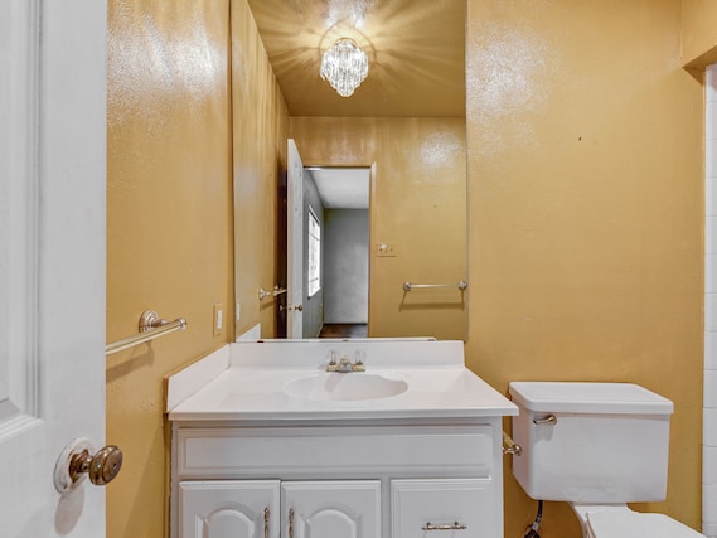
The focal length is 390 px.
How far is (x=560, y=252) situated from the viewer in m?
1.52

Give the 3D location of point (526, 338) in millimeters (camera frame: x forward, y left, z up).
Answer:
(1526, -671, -277)

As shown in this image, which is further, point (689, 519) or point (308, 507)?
point (689, 519)

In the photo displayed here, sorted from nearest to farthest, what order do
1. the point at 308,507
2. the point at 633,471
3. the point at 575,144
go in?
the point at 308,507
the point at 633,471
the point at 575,144

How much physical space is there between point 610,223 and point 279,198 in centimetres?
134

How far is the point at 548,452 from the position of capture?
1293 mm

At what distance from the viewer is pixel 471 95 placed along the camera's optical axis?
1529 millimetres

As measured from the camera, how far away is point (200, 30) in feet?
4.06

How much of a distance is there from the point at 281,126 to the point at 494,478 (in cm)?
147

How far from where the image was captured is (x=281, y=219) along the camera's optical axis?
1640 mm

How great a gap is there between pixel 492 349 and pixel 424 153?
0.84 meters

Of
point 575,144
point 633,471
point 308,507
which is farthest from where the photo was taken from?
point 575,144

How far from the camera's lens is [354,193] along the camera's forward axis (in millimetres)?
1599

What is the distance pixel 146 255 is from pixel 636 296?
172 cm

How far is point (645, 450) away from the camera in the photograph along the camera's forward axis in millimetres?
1276

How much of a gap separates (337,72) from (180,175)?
810mm

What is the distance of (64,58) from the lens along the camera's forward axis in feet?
1.52

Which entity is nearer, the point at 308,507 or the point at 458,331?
the point at 308,507

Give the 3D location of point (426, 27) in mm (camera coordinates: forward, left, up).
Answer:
(1536, -273, 962)

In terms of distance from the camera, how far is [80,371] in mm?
498

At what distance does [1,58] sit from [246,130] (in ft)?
3.92

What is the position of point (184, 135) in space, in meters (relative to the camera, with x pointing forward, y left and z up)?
(1.13, 0.50, 0.38)

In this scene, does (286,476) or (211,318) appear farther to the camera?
(211,318)
